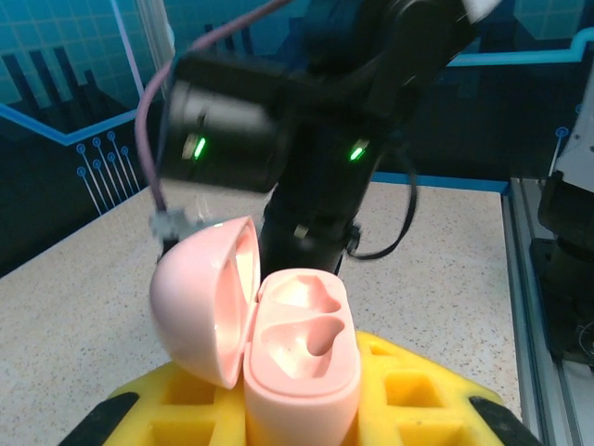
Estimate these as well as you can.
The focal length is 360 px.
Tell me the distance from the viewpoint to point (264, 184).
18.7 centimetres
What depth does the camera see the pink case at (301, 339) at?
6.7 centimetres
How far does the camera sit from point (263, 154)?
17.8 centimetres
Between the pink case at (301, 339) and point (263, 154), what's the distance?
12.4 centimetres
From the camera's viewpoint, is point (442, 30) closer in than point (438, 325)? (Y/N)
Y
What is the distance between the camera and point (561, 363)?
34.1 centimetres
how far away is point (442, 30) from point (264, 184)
10.9 centimetres
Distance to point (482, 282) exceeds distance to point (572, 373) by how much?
11.1 centimetres
